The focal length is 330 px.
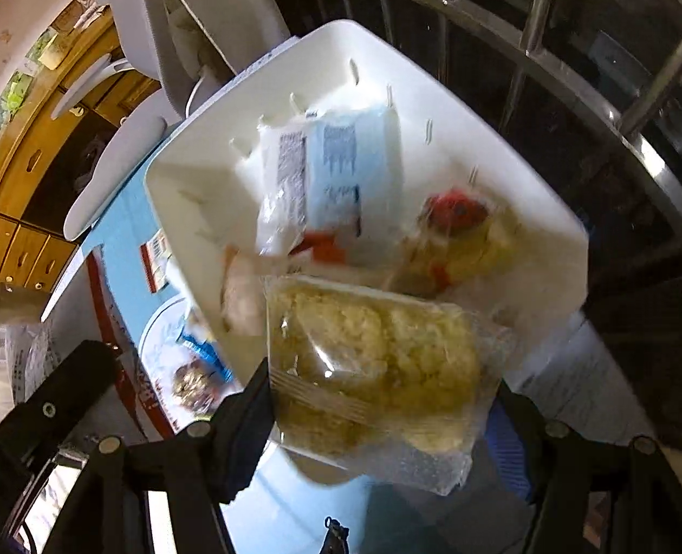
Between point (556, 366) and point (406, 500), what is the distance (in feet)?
0.574

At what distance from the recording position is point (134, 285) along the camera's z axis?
35.1cm

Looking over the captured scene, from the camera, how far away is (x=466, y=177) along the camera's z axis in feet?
0.865

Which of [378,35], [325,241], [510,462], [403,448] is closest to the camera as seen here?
[510,462]

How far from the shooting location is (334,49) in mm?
263

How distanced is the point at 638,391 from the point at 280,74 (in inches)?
18.01

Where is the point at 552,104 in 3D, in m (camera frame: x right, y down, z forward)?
(0.205, -0.174, 0.246)

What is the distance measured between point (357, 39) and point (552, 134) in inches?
8.96

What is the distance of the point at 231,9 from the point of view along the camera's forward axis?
1.110 ft

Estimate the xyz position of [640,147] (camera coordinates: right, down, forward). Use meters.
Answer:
(0.245, -0.110, 0.173)

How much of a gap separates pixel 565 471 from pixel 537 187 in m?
0.183

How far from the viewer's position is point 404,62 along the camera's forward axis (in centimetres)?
22.1

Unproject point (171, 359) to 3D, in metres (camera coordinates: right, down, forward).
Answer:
(-0.186, 0.089, 0.320)

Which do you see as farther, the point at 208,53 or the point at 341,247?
the point at 208,53

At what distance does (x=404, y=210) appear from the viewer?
10.74 inches

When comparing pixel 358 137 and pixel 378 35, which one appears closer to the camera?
pixel 358 137

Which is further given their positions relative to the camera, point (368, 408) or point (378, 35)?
point (378, 35)

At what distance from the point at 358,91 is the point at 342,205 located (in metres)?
0.146

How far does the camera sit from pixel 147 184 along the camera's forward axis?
256 mm

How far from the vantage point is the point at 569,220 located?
0.554 ft

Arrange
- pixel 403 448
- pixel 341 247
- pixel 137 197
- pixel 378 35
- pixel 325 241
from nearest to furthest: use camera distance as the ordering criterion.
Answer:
pixel 403 448 < pixel 325 241 < pixel 341 247 < pixel 137 197 < pixel 378 35

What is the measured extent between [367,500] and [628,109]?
414 mm

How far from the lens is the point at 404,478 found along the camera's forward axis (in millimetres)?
92
